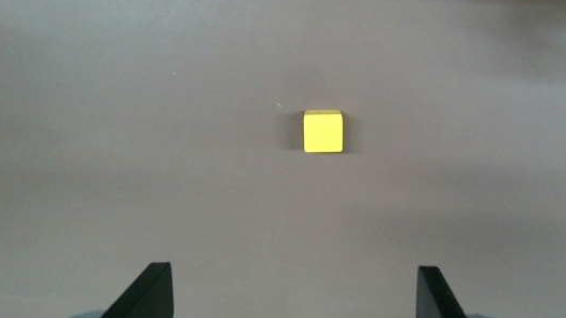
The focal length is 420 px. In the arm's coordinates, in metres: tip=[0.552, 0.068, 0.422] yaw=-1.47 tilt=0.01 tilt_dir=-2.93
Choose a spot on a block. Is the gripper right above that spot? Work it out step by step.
Block: at (323, 133)
Where the gripper would land: (314, 133)
Gap right in the image ≈ 0.012 m
Gap up in the image ≈ 0.001 m
Image right, in the arm's axes = (cos(yaw), sin(yaw)) = (cos(-1.47), sin(-1.47)) = (0.101, -0.995)
Image up, in the arm's axes = (-sin(yaw), cos(yaw)) = (0.995, 0.101)
Move = gap right · image right + gap up · image up = 0.012 · (0.101, -0.995) + 0.001 · (0.995, 0.101) = (0.002, -0.012) m
Target = tip + move = (0.552, 0.068) + (0.002, -0.012) = (0.554, 0.056) m
Distance to move = √(0.002² + (-0.012)²) = 0.012 m
Lined up (within 0.02 m)? 0.012 < 0.02, so yes
